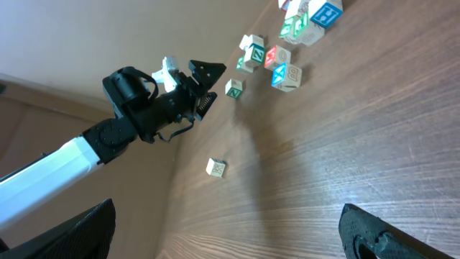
Moving the blue-faced cube at [286, 78] toward the pale cube at [309, 32]: up or down, as seen in the picture?
1. up
2. down
1.
For the horse cube at [277, 57] to come in line with the fixed gripper, does it have to move right?
1. Yes
2. No
2.
How must the horse cube at [277, 57] translate in the camera frame (left/right, up/down, forward/back) to arrive where the blue-faced cube at [286, 78] is?
1. right 0.4 cm, down 4.4 cm, back 4.3 cm
2. right 0.4 cm, up 4.4 cm, back 4.3 cm
1.
Quick question: does the pale cube at [309, 32] need to move left to line up with the motionless gripper?
1. Yes
2. No
1.
